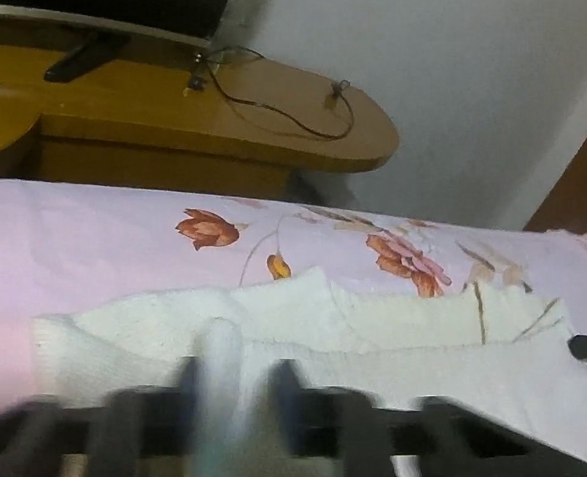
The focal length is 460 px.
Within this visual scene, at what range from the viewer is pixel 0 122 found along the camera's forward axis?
38.6 cm

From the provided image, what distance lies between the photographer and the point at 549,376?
287 millimetres

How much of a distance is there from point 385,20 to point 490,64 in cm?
45.7

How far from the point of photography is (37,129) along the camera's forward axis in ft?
1.39

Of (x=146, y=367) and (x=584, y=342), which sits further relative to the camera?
(x=584, y=342)

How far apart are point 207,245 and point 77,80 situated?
1.317 feet

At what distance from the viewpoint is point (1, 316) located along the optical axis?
0.15m

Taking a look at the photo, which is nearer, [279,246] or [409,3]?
[279,246]

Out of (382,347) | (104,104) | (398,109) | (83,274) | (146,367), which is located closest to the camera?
(146,367)

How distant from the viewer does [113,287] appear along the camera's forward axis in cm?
18.8

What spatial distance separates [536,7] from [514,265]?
46.73 inches

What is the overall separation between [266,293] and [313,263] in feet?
0.19

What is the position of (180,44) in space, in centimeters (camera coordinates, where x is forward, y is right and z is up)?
(71.8, -18.5, 33.2)

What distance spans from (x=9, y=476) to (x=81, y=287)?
0.438ft

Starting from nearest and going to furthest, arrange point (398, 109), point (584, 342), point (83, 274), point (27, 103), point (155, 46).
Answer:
point (83, 274) < point (584, 342) < point (27, 103) < point (155, 46) < point (398, 109)

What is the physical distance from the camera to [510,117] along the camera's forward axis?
1.46m

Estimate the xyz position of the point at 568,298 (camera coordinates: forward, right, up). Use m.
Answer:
(0.451, 0.314, -0.063)

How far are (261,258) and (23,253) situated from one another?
0.13 m

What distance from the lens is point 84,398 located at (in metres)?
0.14

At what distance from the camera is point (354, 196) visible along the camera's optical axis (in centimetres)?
137.4

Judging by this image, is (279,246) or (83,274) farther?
(279,246)

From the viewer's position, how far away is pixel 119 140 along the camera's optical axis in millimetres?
488

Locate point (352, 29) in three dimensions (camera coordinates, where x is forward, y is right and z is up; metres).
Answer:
(1.001, 0.147, 0.489)
